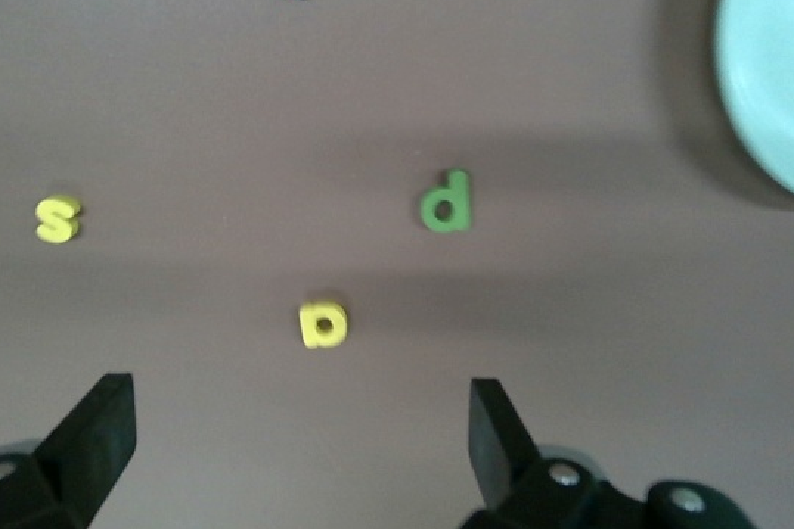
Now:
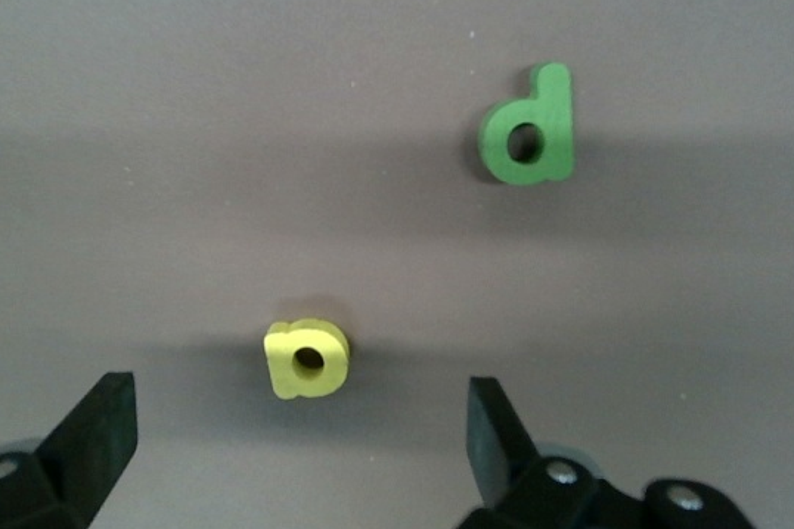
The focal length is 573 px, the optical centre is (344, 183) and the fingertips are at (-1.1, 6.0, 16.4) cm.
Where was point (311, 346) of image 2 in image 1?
[326, 317]
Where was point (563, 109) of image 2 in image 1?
[464, 195]
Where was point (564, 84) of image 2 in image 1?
[465, 182]
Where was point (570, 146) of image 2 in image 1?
[469, 213]
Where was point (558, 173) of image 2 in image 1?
[463, 226]
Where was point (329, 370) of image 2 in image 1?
[336, 331]
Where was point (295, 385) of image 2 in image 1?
[317, 339]
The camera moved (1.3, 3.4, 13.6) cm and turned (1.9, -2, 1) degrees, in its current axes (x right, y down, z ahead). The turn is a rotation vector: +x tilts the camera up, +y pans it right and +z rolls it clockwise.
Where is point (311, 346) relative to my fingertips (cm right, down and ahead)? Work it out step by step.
Same point in image 1: (326, 317)
Lens distortion: small
Without the rotation = (326, 317) rotated by (-1.9, 2, -1) degrees = (348, 337)
Shift in x = 348 − 311 = 37 px
Pixels from centre = 348 − 344 = 4 px
Depth = (focal length × move right − pixels from centre × move ahead) ÷ shift = (573 × 1.3 − 4 × 13.6) ÷ 37 = (744.9 − 54.4) ÷ 37 = 690.5 ÷ 37 = 18.7 cm
Right of the camera = (x − centre x) × depth ÷ focal length = (311 − 344) × 18.7 ÷ 573 = -1.1 cm
Down from the camera = (y − centre y) × depth ÷ focal length = (346 − 183) × 18.7 ÷ 573 = 5.3 cm
From the fingertips = (right, down, depth) − fingertips = (-1.1, 5.3, 18.7) − (-1.1, 6.0, 16.4) = (0.0, -0.7, 2.3) cm
Is that point where the fingertips would close? no
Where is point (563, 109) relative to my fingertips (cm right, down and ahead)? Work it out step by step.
Same point in image 1: (464, 195)
Lens distortion: small
Without the rotation = (464, 195) rotated by (-1.9, 2, -1) degrees = (486, 212)
Shift in y = 212 − 109 = 103 px
Pixels from centre = 212 − 183 = 29 px
Depth = (focal length × move down − pixels from centre × move ahead) ÷ shift = (573 × 3.4 − 29 × 13.6) ÷ 103 = (1948.2 − 394.4) ÷ 103 = 1553.8 ÷ 103 = 15.1 cm
Right of the camera = (x − centre x) × depth ÷ focal length = (563 − 344) × 15.1 ÷ 573 = 5.8 cm
Down from the camera = (y − centre y) × depth ÷ focal length = (109 − 183) × 15.1 ÷ 573 = -2.0 cm
From the fingertips = (right, down, depth) − fingertips = (5.8, -2.0, 15.1) − (-1.1, 6.0, 16.4) = (6.9, -8.0, -1.3) cm
Is that point where the fingertips would close? no
